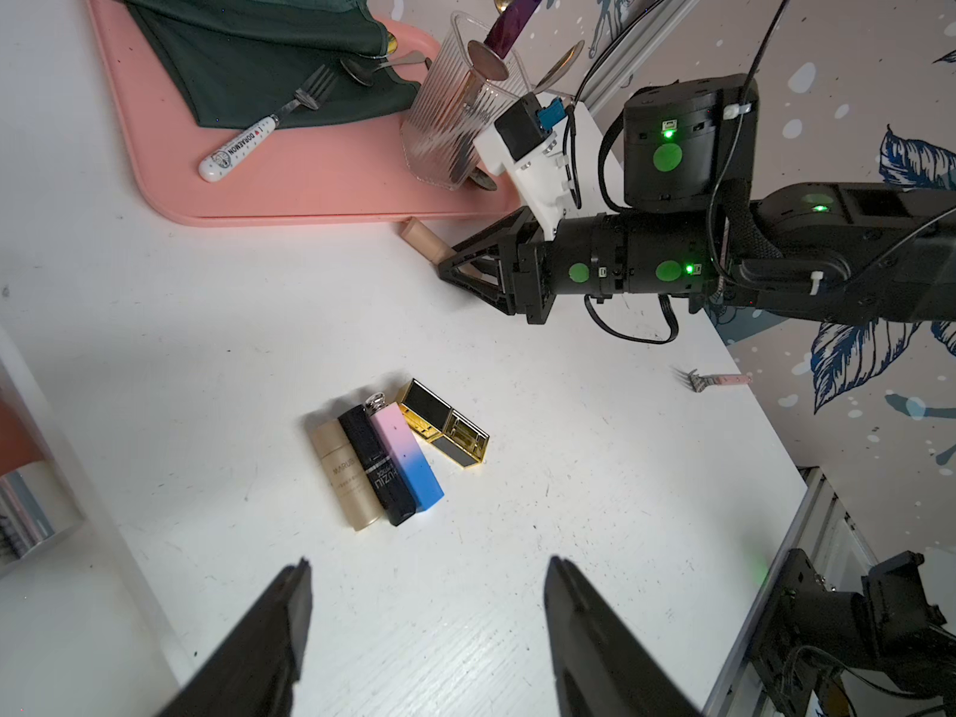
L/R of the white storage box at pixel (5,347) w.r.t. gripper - Left.
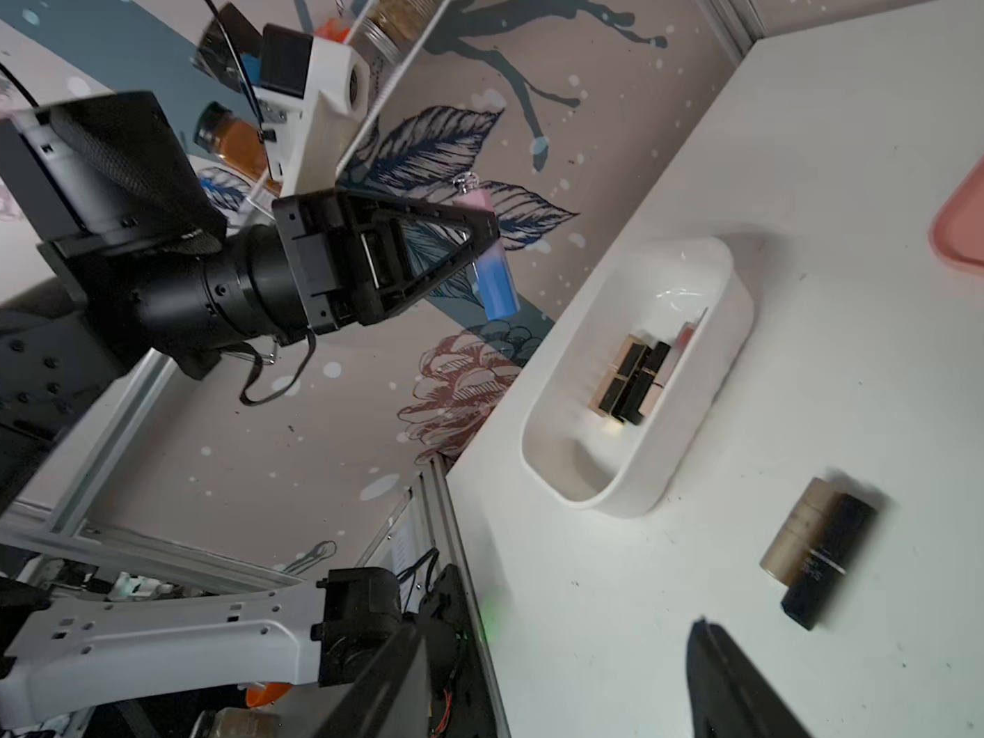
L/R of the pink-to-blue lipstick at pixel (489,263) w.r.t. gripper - Left.
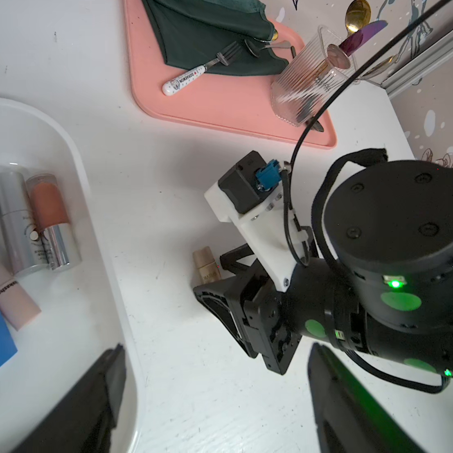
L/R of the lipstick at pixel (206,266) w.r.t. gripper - Left.
